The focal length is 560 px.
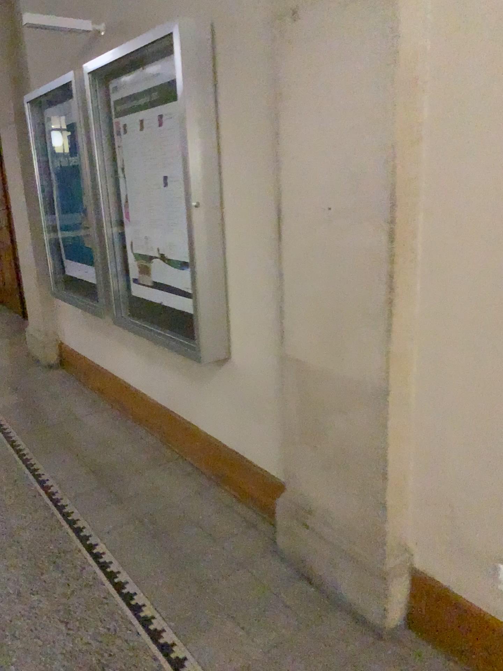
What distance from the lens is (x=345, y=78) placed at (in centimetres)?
165

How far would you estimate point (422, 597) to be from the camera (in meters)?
1.90

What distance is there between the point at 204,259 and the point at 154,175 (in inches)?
26.0

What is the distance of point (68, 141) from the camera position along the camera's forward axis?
3820 millimetres

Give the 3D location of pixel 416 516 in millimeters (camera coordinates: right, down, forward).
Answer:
(565, 640, 1889)

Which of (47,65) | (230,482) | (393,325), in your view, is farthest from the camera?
(47,65)

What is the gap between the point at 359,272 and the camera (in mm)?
1761

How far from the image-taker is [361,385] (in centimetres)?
185

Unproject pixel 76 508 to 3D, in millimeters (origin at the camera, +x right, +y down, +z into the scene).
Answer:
(-861, 890, 2742)

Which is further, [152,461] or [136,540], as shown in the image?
[152,461]

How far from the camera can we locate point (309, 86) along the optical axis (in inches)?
70.0

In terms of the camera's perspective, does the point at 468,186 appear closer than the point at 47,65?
Yes

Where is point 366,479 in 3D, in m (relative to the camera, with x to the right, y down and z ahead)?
(0.40, 0.52, 1.92)

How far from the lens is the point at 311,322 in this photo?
1.99 meters

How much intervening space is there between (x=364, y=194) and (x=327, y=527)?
123cm

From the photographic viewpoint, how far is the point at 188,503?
9.09 ft

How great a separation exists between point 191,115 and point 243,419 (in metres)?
1.41

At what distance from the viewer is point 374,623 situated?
198 centimetres

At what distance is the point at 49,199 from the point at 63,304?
2.87ft

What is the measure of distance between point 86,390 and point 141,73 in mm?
2481

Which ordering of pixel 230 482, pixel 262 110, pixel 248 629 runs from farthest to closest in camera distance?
pixel 230 482, pixel 262 110, pixel 248 629

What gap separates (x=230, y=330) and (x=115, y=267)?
1.06 metres

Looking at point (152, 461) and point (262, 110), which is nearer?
point (262, 110)
